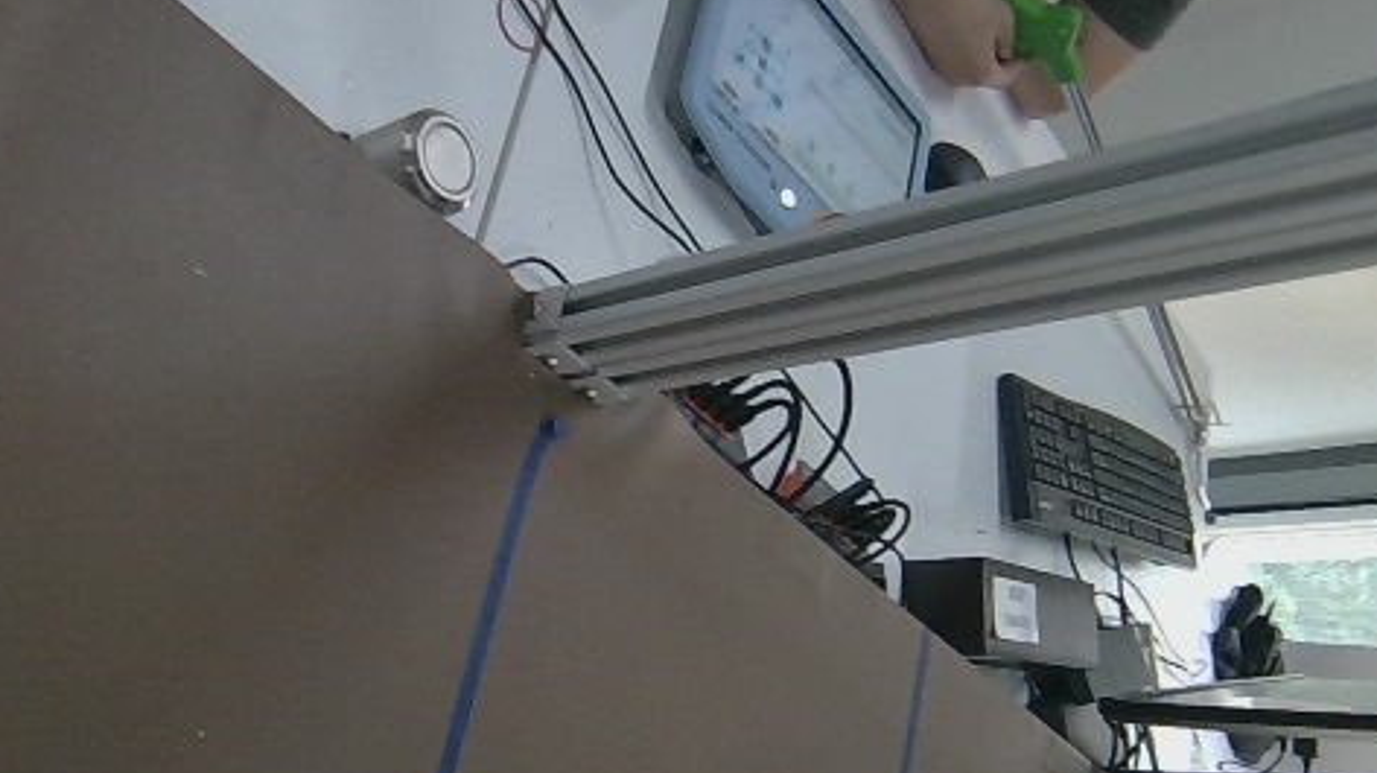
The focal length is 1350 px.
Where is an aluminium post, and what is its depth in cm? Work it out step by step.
Pixel: (955, 272)
Endpoints: (967, 187), (1003, 329)
Span in pixels = sqrt((1003 - 967)^2 + (329 - 187)^2) = 146 px
True span: about 5.9 cm
Distance from the camera = focal length * true span / span in pixels = 1350 * 5.9 / 146 = 54.6 cm
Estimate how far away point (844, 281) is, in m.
0.556
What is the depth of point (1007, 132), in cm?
138.4
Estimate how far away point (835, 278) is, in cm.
55.7
